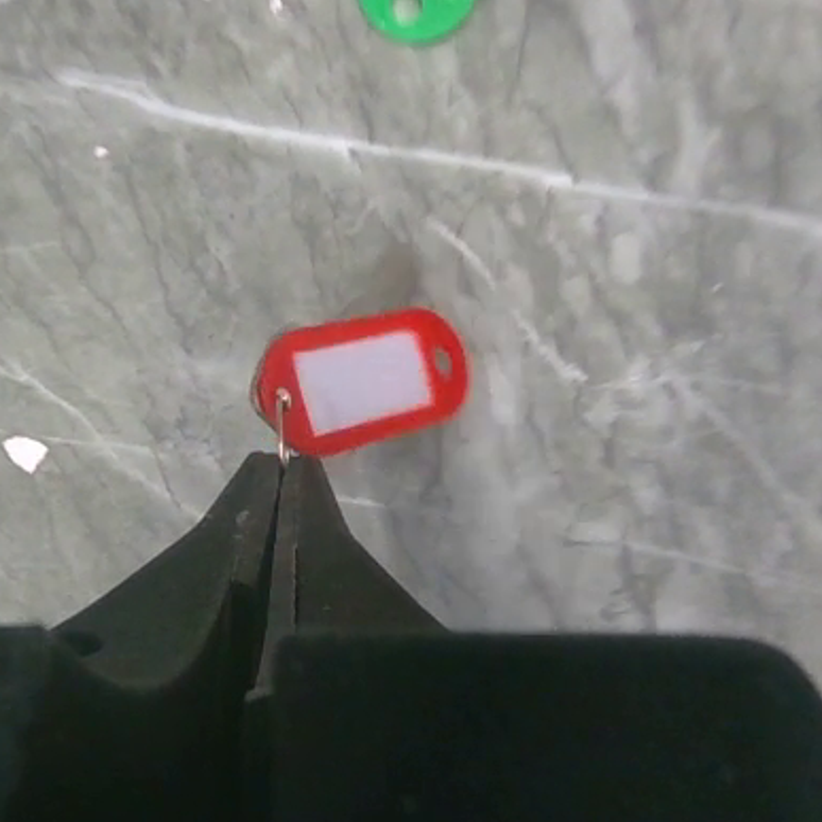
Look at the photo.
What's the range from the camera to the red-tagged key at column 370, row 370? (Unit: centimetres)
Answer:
It's about 16.1 cm away.
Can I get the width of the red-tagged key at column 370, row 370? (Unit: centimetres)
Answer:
My estimate is 2.2 cm.
